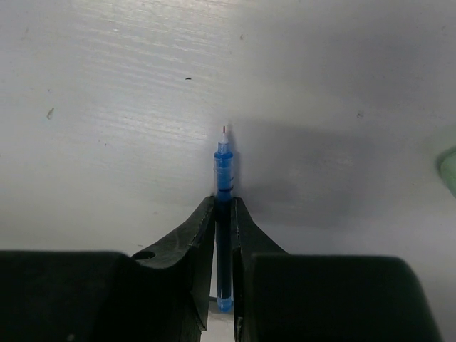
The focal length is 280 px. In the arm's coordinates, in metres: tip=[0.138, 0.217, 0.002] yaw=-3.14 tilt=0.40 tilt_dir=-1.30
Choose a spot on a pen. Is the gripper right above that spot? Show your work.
Pen: at (224, 177)
Spot straight below the gripper: (223, 204)
Offset right in the image ≈ 0.002 m
Offset up in the image ≈ 0.022 m
Image right, in the arm's axes = (cos(yaw), sin(yaw)) = (cos(-3.14), sin(-3.14)) = (-1.000, -0.002)
Image up, in the arm's axes = (-sin(yaw), cos(yaw)) = (0.002, -1.000)
Move = offset right × image right + offset up × image up = 0.002 × (-1.000, -0.002) + 0.022 × (0.002, -1.000) = (-0.002, -0.022) m
Target = tip + move = (0.138, 0.217) + (-0.002, -0.022) = (0.136, 0.195) m
Length of the move = √((-0.002)² + (-0.022)²) = 0.022 m
Lined up (within 0.02 m)? 0.022 ≥ 0.02, so no
